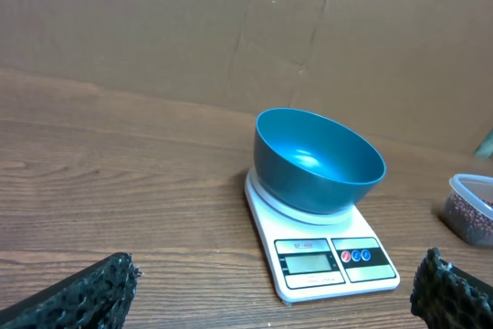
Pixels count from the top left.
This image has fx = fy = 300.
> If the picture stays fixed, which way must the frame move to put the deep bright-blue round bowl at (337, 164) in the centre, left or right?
Right
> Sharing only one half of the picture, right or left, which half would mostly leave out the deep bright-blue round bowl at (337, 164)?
Left
